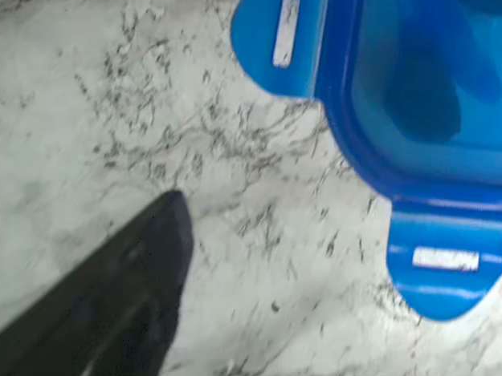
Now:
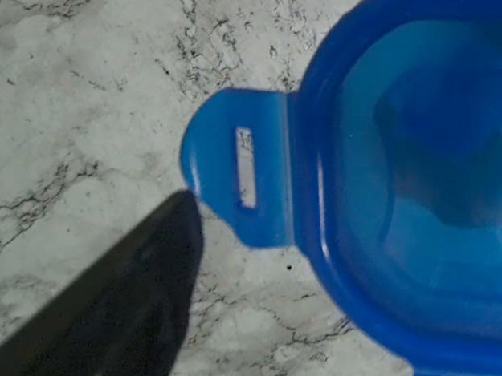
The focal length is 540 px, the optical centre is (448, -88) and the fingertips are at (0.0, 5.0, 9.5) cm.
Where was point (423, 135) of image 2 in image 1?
[426, 13]
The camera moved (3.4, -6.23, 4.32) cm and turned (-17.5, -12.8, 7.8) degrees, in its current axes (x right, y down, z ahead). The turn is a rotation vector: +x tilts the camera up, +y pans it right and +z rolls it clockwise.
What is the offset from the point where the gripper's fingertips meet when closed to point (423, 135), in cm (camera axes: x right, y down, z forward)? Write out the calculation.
Same point in image 1: (426, 13)
Lens distortion: small
Without the rotation = (426, 13) rotated by (17.5, 12.8, -7.8) degrees = (551, -160)
Disparity in y = -160 − 135 = -295 px
Pixels from centre = -160 − (-88) = -72 px
Depth = (focal length × move down − pixels from centre × move ahead) ÷ disparity = (540 × (-6.23) − (-72) × 4.32) ÷ (-295) = (-3364.2 − (-311.04)) ÷ (-295) = -3053.16 ÷ (-295) = 10.3 cm
Right of the camera ≈ -0.5 cm
Down from the camera ≈ 4.0 cm
From the fingertips = (right, down, depth) − fingertips = (-0.5, 4.0, 10.3) − (0.0, 5.0, 9.5) = (-0.5, -1.0, 0.8) cm
Between the fingers? maybe
